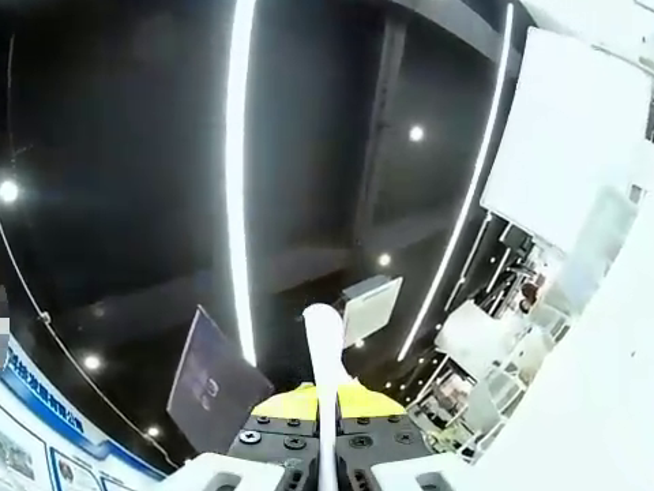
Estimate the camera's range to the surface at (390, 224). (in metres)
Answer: 3.363 metres
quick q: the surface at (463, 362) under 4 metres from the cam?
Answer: no
